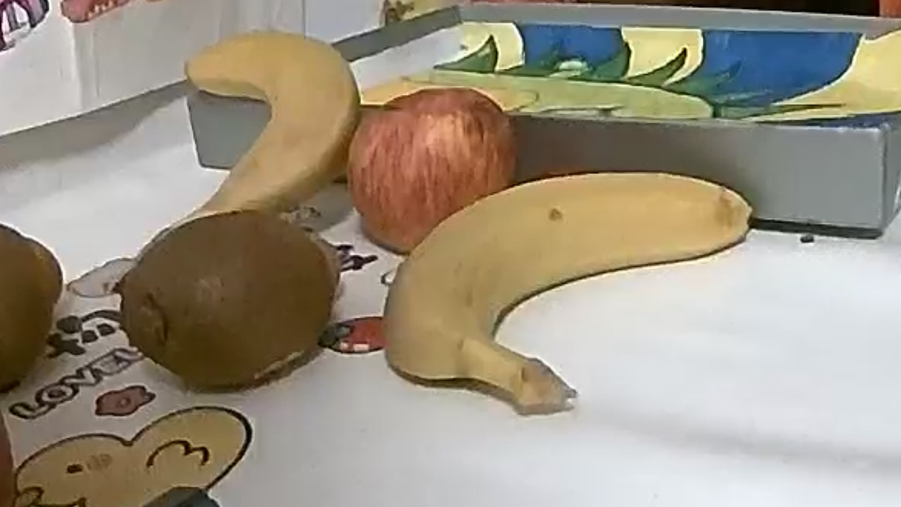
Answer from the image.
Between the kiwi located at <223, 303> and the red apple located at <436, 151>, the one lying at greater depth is the red apple.
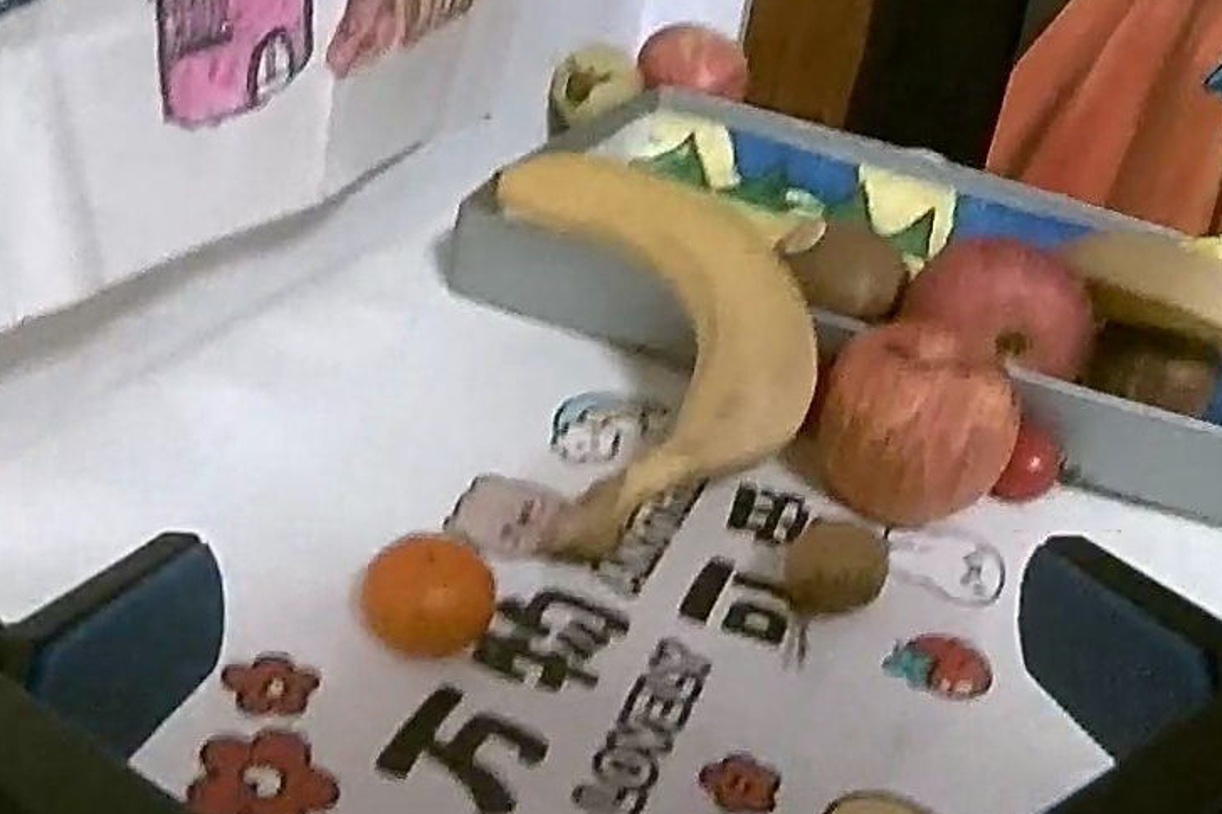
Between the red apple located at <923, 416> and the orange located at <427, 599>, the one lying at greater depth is the red apple.
